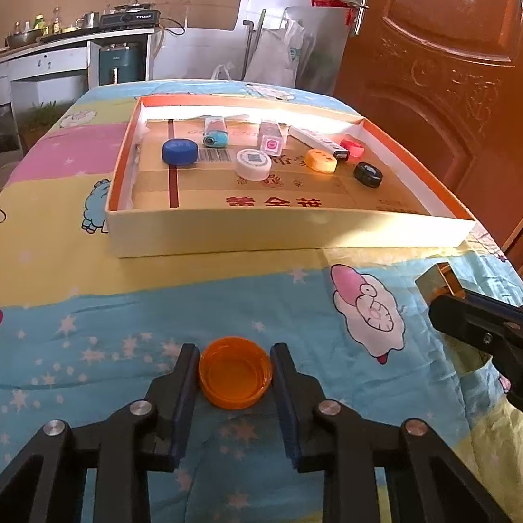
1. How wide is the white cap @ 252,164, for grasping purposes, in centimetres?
2.9
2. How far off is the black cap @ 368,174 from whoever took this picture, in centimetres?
24.8
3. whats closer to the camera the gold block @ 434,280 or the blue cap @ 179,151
gold block
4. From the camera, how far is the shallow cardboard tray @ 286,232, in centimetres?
16.9
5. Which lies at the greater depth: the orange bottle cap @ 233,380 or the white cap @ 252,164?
white cap
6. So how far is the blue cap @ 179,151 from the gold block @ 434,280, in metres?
0.199
